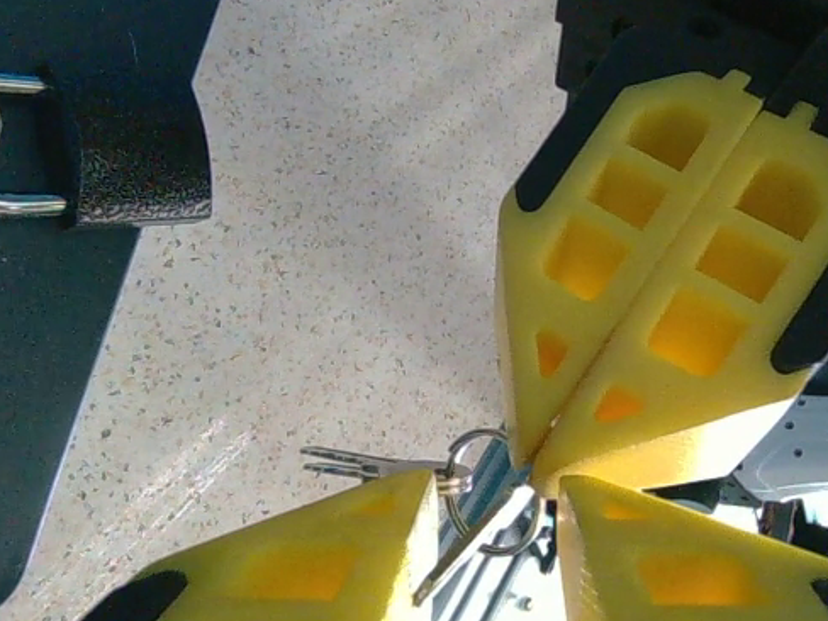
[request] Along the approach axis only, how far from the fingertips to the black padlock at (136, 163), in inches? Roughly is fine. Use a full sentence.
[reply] Along the tool axis, the black padlock at (136, 163) sits beyond the tool tip by 2 inches.
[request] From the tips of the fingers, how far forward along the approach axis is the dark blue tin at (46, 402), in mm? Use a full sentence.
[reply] Depth-wise, along the approach, the dark blue tin at (46, 402) lies in front of the fingers by 32 millimetres.
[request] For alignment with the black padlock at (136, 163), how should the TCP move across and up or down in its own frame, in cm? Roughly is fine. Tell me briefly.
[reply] You'd move 7 centimetres left and 3 centimetres up.
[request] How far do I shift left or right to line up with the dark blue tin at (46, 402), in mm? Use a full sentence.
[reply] Compared with the fingertips, the dark blue tin at (46, 402) sits off to the side by 87 millimetres left.
